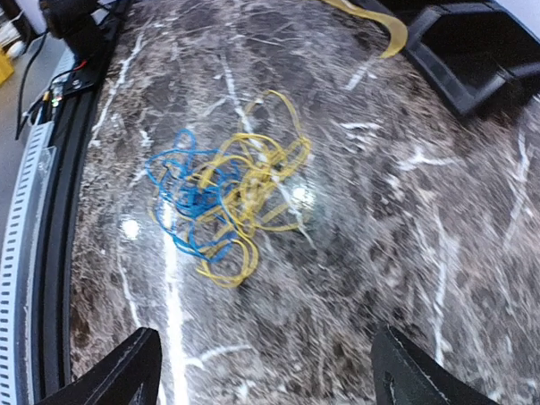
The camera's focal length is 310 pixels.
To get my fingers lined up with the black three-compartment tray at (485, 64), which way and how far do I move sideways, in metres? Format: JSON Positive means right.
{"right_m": 0.306}
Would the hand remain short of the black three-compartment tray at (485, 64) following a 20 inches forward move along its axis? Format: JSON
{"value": false}
